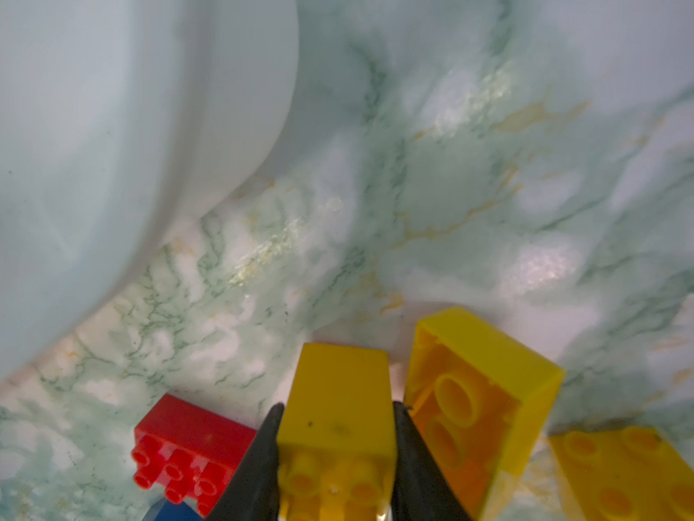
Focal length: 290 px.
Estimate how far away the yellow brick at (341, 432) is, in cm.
7.5
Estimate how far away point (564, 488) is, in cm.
10.1
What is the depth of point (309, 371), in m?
0.092
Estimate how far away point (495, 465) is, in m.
0.073
